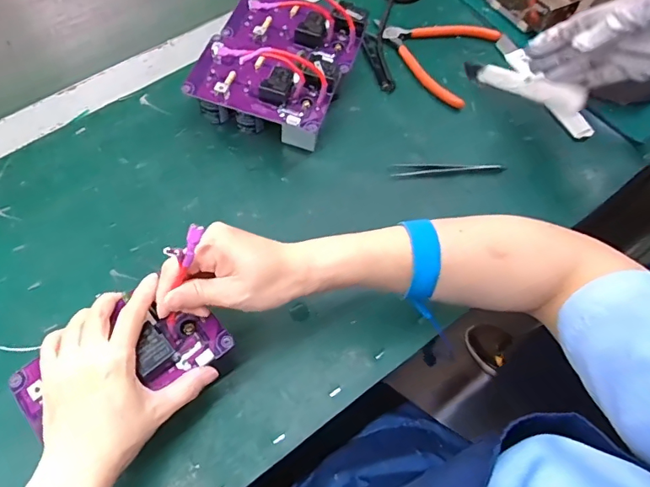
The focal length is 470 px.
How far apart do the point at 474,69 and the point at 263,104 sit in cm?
24.7

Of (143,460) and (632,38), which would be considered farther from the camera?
(632,38)

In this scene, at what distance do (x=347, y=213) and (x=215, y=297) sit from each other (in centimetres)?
21.0

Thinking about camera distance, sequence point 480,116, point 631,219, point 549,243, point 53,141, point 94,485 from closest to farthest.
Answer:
point 94,485 < point 549,243 < point 53,141 < point 480,116 < point 631,219

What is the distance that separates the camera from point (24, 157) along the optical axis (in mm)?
448

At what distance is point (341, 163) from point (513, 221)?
0.636 ft

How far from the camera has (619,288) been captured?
1.003 ft

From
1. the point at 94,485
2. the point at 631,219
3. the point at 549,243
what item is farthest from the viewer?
the point at 631,219

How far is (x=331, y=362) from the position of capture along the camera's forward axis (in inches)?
15.77

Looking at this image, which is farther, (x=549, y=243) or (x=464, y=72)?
(x=464, y=72)

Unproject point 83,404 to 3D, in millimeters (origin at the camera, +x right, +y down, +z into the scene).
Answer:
(-151, 100, 283)

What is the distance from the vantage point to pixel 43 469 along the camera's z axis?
269 millimetres

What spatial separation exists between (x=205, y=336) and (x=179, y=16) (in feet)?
1.41

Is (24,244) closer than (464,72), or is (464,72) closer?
(24,244)

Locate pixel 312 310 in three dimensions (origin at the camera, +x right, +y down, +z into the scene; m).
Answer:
(-0.013, 0.058, 0.417)

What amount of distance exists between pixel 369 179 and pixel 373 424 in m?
0.28

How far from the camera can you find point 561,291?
1.084 ft

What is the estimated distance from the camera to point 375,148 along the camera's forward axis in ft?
1.62

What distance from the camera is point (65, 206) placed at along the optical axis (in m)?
0.43

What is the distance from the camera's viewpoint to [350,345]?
410 mm

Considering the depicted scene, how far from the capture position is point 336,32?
48.2cm

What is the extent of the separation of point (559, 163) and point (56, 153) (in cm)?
52.0

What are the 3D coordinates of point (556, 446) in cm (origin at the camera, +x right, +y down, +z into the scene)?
(12.7, 11.2, 28.1)
